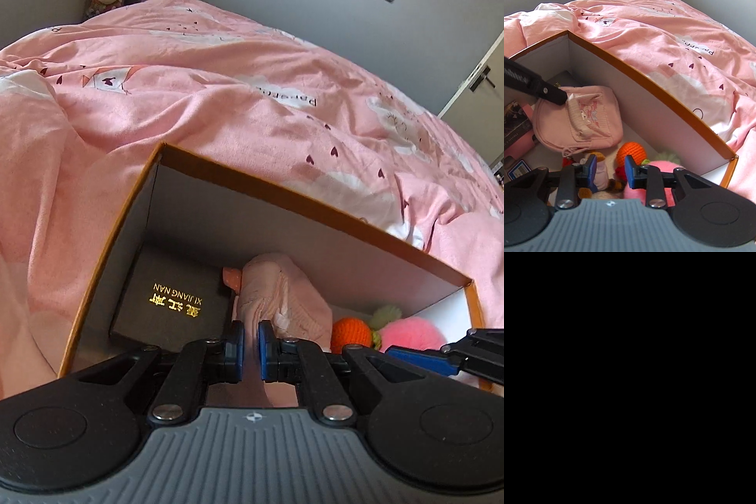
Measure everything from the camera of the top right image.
width across the pink pouch at 583,120	0.083 m
